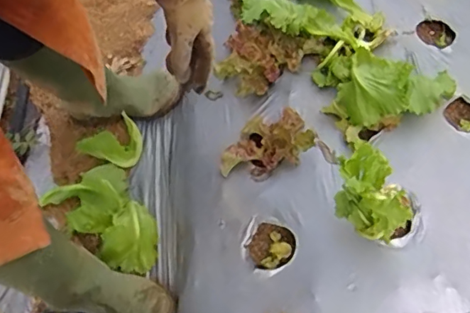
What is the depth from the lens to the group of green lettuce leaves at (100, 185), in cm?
98.4
